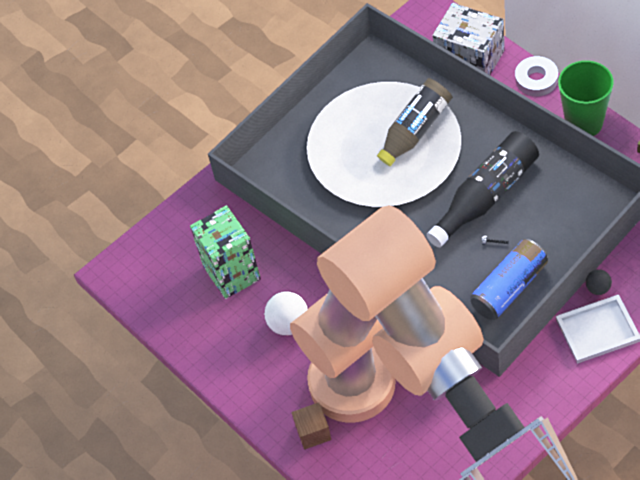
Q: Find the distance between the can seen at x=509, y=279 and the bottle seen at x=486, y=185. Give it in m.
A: It comes to 0.17m.
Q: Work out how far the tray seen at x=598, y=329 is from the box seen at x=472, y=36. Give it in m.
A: 0.56m or so.
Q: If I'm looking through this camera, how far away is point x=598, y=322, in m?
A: Roughly 2.43m from the viewpoint.
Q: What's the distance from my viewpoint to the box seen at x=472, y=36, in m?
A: Roughly 2.66m from the viewpoint.
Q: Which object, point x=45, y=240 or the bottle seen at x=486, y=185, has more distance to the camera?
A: Point x=45, y=240, by depth.
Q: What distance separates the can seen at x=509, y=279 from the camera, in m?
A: The can seen at x=509, y=279 sits about 2.43m away.
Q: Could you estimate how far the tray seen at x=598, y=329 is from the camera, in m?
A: It's roughly 2.42m from the lens.
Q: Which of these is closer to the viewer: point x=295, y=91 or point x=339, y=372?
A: Point x=339, y=372 is closer.
